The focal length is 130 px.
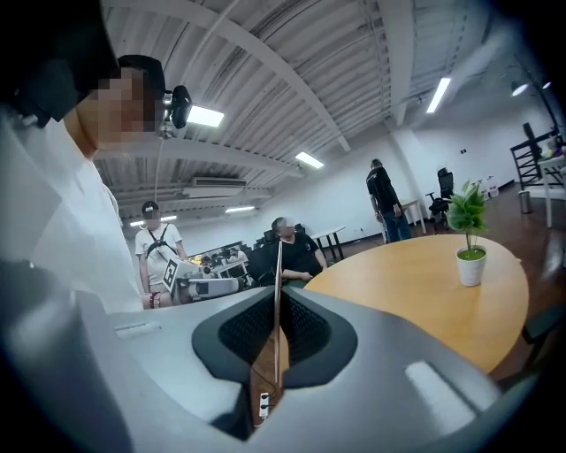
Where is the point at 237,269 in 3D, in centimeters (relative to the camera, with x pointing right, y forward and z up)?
(-138.2, 389.9, -144.0)

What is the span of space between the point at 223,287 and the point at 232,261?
147.63 inches

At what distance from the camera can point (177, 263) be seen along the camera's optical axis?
24.0 centimetres

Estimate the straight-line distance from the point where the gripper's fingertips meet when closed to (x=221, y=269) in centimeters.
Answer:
367.4

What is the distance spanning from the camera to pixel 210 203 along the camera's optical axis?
461.6cm

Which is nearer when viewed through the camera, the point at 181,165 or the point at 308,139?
the point at 181,165

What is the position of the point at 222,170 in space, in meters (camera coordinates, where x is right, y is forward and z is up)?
(-1.527, 3.125, 1.351)

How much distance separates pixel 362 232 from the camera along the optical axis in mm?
3816

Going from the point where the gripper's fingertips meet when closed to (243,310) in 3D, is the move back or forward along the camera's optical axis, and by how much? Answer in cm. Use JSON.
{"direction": "back", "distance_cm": 4.0}

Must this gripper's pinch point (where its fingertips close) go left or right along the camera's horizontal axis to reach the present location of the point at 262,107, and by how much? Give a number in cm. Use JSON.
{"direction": "left", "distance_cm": 31.9}

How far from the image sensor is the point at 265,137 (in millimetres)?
2583

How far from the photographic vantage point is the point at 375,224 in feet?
11.633

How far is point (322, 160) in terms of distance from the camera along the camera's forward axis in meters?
4.200

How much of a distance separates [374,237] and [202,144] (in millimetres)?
4910

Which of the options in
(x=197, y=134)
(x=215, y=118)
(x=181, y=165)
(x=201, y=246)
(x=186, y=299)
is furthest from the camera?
(x=201, y=246)

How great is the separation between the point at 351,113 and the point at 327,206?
281.0cm

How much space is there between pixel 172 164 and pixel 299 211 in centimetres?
413.2

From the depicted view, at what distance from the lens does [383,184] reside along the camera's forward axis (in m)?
1.568

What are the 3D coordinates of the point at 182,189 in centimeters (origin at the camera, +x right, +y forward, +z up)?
(-231.7, 264.6, 77.5)

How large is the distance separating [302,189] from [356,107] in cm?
307.0

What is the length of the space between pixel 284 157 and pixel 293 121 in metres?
1.344

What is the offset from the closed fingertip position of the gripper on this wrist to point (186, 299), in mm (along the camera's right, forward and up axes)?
(-190, 111, -104)

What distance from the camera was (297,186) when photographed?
488.1 cm

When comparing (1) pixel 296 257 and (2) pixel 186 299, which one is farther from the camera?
(1) pixel 296 257

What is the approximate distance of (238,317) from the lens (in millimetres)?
62

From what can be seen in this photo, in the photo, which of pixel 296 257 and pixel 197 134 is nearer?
pixel 296 257

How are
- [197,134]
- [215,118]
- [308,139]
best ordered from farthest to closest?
1. [308,139]
2. [197,134]
3. [215,118]
